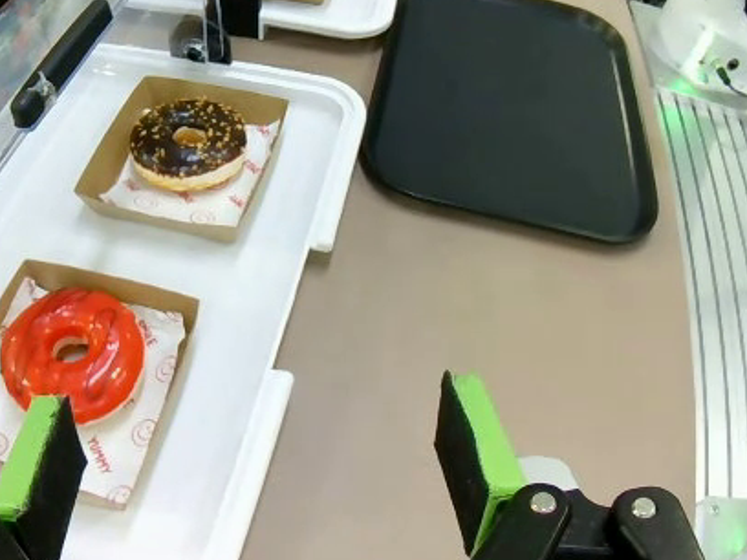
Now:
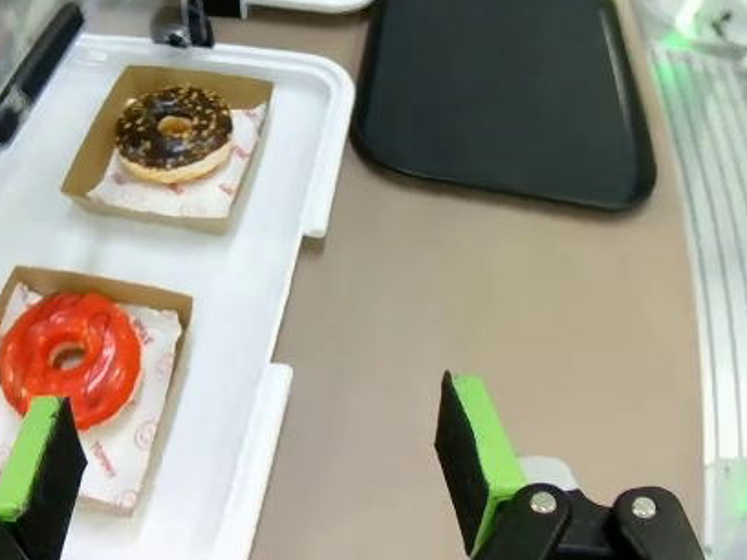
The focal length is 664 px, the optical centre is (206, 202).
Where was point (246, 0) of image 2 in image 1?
[264, 22]
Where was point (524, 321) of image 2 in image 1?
[522, 343]
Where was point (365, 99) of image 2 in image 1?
[376, 123]
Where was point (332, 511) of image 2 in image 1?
[325, 518]
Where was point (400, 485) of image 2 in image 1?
[393, 496]
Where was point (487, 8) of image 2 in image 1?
[499, 42]
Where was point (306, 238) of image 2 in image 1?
[312, 252]
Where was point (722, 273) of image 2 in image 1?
[717, 316]
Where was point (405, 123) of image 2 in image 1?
[414, 147]
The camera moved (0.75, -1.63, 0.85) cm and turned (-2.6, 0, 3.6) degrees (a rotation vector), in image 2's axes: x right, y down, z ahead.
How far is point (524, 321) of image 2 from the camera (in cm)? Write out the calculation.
Same point in image 1: (522, 343)
Lens distortion: too large to triangulate
Estimated depth ~ 41.2 cm
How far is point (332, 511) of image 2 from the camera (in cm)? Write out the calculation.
Same point in image 1: (325, 518)
Lens distortion: too large to triangulate
Estimated depth ~ 35.5 cm
